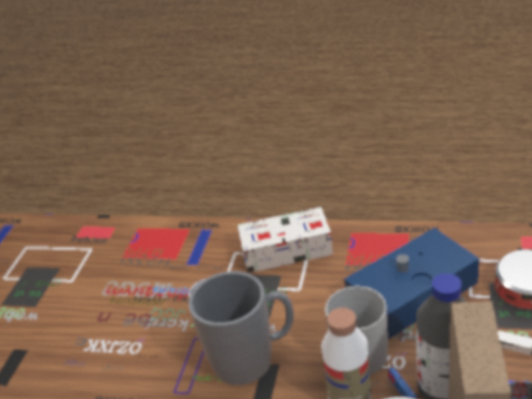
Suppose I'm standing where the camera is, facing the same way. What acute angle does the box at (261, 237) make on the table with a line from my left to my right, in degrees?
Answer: Around 9°.
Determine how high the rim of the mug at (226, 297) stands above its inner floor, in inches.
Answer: Around 4.4 inches.
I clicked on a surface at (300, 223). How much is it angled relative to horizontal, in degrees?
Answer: Around 0°.
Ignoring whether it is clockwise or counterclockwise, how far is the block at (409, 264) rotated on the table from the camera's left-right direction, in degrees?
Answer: Around 32°.
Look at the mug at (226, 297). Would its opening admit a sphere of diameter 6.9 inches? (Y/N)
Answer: N.
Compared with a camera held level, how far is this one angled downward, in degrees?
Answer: Around 36°.
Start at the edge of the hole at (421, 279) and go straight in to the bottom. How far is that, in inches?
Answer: Around 0.2 inches.
